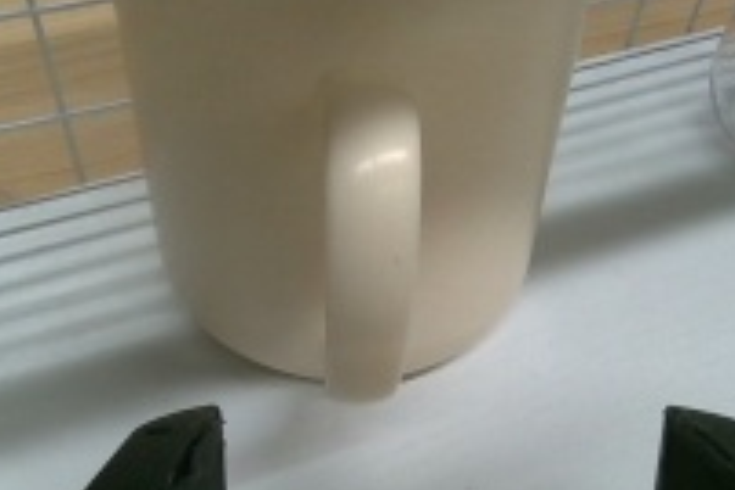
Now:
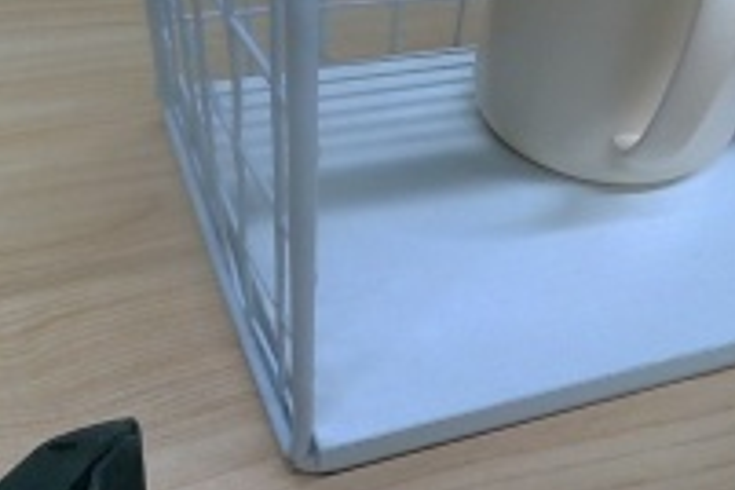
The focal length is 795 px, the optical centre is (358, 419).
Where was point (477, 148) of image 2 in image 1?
[176, 335]
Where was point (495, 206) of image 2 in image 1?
hidden
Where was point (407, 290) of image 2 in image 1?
out of view
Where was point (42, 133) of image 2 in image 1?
out of view
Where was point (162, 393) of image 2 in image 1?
out of view
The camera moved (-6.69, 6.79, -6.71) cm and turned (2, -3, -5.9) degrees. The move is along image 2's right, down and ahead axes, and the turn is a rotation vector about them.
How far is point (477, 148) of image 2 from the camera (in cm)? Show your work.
Same point in image 1: (176, 335)
Lens distortion: small
Corrected for the turn = (176, 335) rotated by (-2, 3, 5.9) degrees = (228, 348)
Parallax in x = 228 - 477 = -249 px
Pixels from centre = 228 - 358 = -130 px
Depth = (focal length * move right - pixels from centre * move ahead) / parallax = (795 * (-6.69) - (-130) * (-6.71)) / (-249) = (-5318.55 - 872.3) / (-249) = -6190.85 / (-249) = 24.9 cm
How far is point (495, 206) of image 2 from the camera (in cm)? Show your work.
Same point in image 1: hidden, so can't triangulate
Estimated depth ~ 23.1 cm
